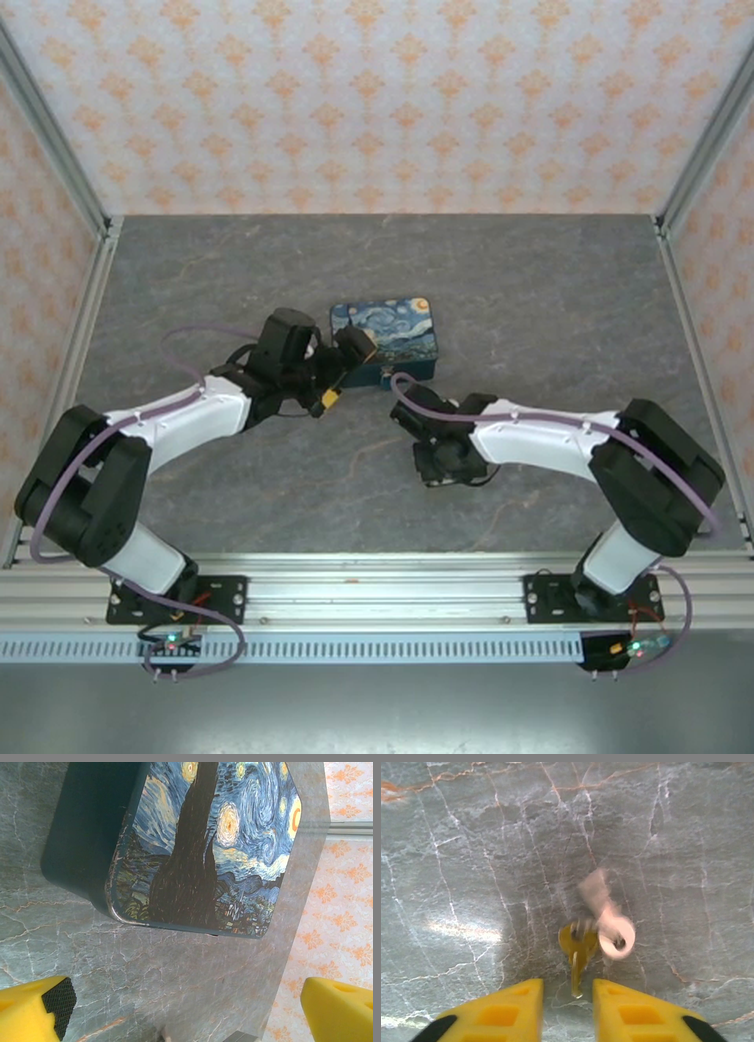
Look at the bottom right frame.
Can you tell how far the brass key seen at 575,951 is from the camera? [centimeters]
8.9 centimeters

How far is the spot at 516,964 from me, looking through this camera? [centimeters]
9.1 centimeters

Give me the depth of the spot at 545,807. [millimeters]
76 millimeters

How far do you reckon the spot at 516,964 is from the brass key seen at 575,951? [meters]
0.023 meters

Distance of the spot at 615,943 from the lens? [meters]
0.088 meters

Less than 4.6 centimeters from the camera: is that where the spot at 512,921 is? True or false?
false

